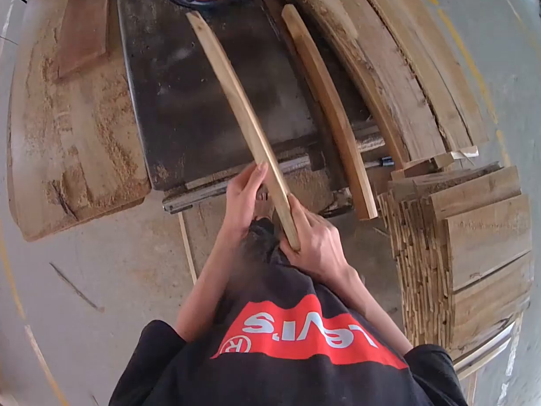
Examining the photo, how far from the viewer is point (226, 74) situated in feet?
1.482

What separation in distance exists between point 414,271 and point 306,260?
826mm

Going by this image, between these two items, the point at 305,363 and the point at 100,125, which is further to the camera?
the point at 100,125

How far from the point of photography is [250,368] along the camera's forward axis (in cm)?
21.0

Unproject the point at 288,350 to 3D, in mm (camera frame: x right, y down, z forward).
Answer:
(21, 140, 232)

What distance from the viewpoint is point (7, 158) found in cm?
62.4

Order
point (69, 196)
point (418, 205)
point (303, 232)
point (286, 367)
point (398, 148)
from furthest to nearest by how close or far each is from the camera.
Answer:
point (418, 205), point (69, 196), point (398, 148), point (303, 232), point (286, 367)

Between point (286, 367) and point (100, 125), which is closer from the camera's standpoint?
point (286, 367)

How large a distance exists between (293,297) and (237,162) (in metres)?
0.366

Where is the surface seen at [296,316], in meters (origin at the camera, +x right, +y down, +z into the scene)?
(0.033, 0.134, 0.300)

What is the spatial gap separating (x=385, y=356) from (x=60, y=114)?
3.113 ft

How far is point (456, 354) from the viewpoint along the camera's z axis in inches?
30.93

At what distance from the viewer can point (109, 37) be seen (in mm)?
600

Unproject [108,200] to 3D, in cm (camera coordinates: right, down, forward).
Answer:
(-41.1, -0.9, 60.0)

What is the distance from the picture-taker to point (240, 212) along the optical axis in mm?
438

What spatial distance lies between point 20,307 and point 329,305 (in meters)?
2.372

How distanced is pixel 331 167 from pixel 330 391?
48.5 centimetres

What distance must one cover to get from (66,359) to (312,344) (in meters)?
2.234

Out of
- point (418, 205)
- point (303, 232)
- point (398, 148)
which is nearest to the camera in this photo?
point (303, 232)

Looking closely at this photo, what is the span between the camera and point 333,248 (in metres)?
0.425

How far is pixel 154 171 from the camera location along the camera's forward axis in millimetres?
595

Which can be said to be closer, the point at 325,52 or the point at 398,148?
the point at 398,148

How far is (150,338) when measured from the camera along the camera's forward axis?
30.3 centimetres
